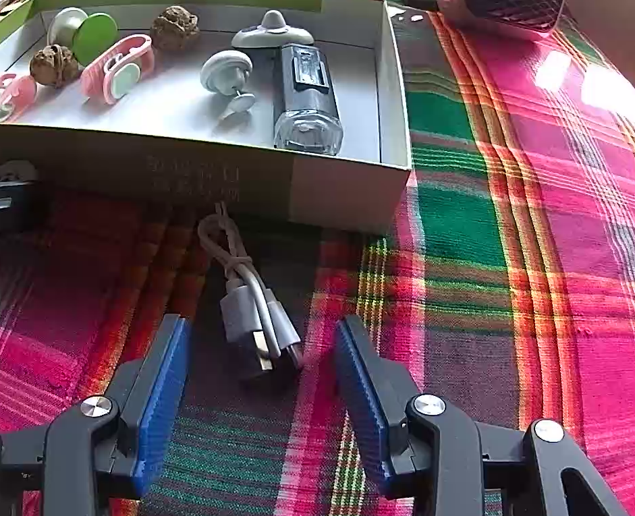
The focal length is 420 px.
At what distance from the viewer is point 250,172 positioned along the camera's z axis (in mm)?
131

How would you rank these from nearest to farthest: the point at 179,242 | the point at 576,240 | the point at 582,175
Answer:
the point at 179,242
the point at 576,240
the point at 582,175

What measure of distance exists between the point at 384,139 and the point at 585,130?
0.161 meters

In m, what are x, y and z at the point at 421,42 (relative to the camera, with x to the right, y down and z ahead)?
(0.077, -0.146, 0.254)

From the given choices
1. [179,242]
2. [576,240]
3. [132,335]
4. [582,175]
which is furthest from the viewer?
[582,175]

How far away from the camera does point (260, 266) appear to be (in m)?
0.143

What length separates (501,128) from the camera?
0.208 metres

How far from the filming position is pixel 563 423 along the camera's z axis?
122mm

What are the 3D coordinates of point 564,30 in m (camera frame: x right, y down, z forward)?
(0.282, -0.235, 0.345)

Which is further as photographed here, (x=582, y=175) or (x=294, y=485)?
(x=582, y=175)

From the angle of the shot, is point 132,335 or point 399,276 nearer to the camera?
point 132,335

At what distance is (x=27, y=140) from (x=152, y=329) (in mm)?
88

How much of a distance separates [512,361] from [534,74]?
0.229m

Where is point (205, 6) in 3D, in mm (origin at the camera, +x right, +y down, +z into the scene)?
(-64, -153, 212)

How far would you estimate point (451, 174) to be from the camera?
0.178m

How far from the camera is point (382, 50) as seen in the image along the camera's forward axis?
204mm

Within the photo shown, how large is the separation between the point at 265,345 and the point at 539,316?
0.105 meters

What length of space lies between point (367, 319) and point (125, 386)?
8.1cm

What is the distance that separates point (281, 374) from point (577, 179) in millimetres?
186

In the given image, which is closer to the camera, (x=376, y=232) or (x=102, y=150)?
(x=102, y=150)

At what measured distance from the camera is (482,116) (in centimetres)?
21.1

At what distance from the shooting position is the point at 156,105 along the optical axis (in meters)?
0.183

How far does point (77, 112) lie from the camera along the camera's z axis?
176 millimetres
